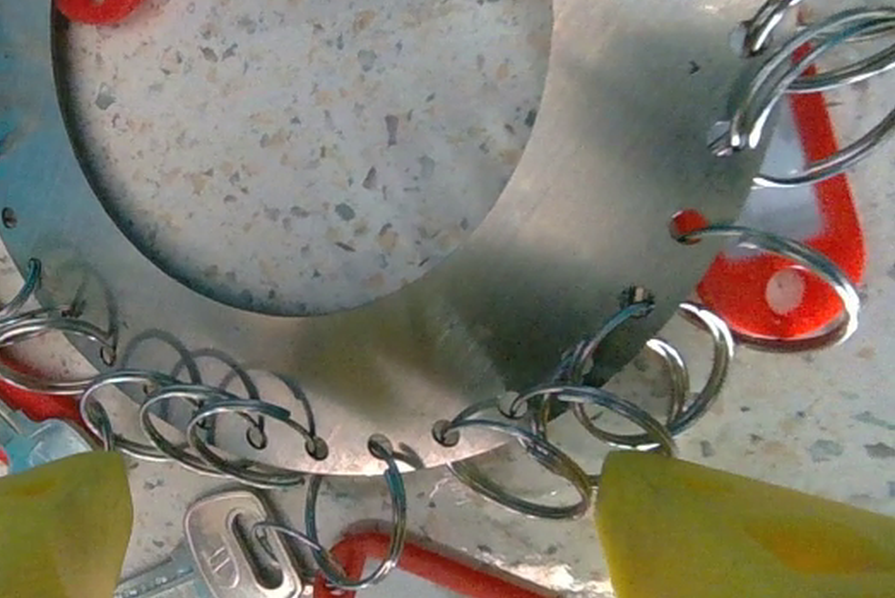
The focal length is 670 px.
Question: Should a rope on the silver key at (223, 564) be pulled rightwards to centre it in the frame?
Answer: yes

Question: If the goal is to get the flat metal plate at (606, 158) farther from the photo's vertical midline, should I tap its right or left side?
Answer: left

